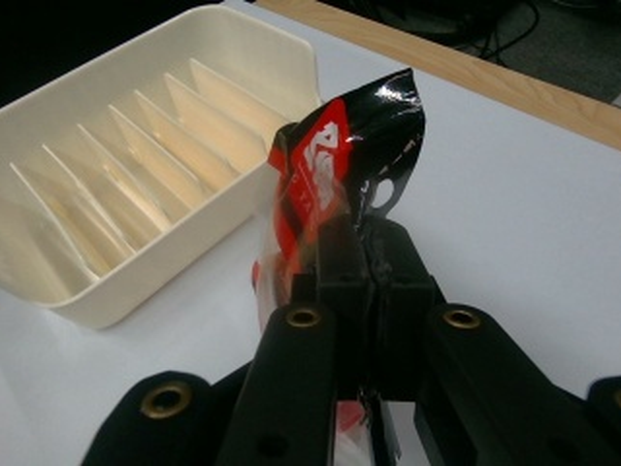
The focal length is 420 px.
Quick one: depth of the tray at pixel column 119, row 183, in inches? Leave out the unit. 13.9
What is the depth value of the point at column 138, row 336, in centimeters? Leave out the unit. 27.1
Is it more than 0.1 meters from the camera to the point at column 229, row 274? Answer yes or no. yes
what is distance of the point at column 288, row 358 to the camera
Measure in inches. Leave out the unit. 2.5
